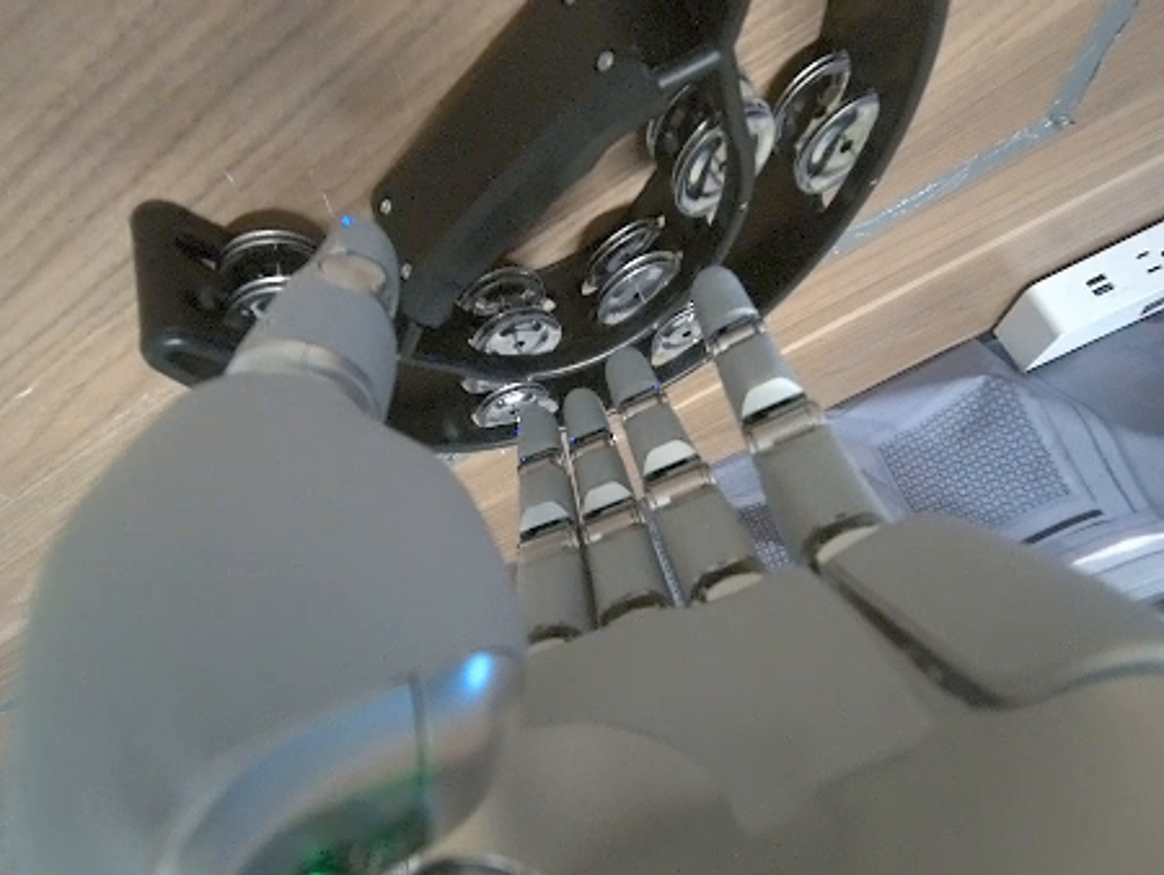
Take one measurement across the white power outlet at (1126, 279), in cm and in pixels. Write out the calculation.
Physical size ≈ 5.9 cm
Opposite edges: (1110, 246), (1144, 316)
Apparent size = √((1144 - 1110)² + (316 - 246)²) = 78 px
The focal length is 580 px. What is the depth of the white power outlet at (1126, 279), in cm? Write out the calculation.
Distance from the camera = focal length · physical size / apparent size = 580 · 5.9 / 78 = 43.9 cm
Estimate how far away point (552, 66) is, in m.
0.139
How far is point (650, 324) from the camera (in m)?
0.217
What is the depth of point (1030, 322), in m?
0.466
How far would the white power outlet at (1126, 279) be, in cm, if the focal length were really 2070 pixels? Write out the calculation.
Distance from the camera = focal length · physical size / apparent size = 2070 · 5.9 / 78 = 156.6 cm
